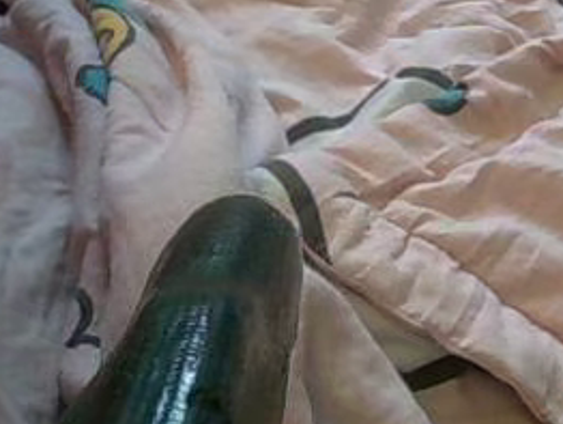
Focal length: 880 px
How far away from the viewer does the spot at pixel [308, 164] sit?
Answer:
0.390 m
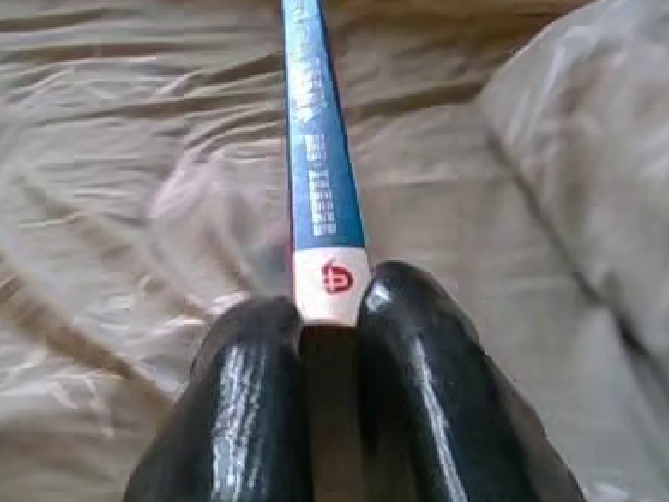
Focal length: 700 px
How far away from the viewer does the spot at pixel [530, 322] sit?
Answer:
0.387 m
